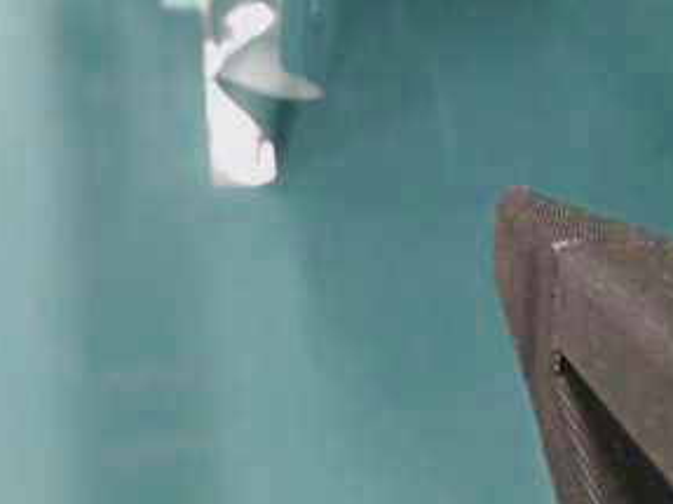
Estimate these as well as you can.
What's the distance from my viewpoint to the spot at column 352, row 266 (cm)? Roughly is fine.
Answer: 37
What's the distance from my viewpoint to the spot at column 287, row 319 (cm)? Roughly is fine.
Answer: 37
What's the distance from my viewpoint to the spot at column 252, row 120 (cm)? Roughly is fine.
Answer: 37
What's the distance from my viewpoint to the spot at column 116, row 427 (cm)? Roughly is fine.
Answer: 36
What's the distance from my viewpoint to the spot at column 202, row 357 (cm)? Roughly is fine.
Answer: 37
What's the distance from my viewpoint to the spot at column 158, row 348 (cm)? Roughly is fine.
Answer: 37
